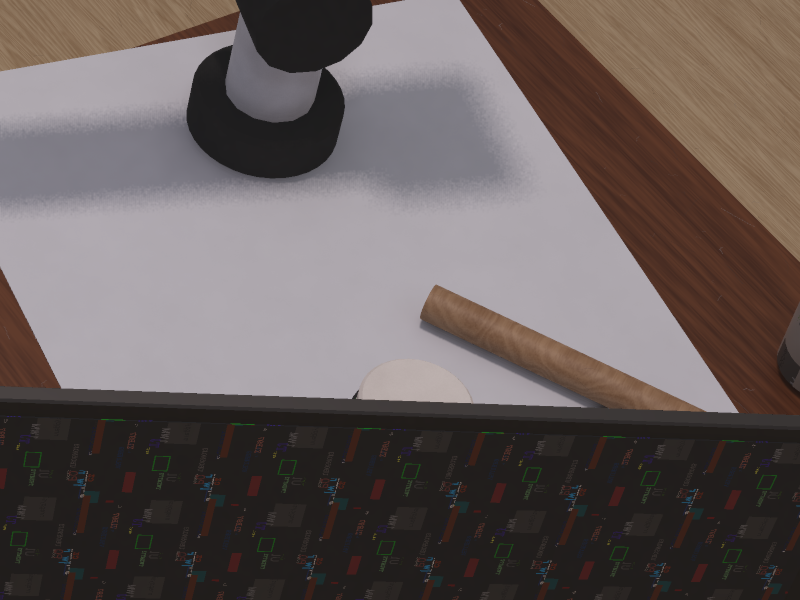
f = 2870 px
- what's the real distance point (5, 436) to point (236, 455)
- Approx. 9 centimeters.
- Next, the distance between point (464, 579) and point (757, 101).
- Approx. 211 centimeters.
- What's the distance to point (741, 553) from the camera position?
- Approx. 123 centimeters.
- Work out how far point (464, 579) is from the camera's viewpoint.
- Approx. 122 centimeters.
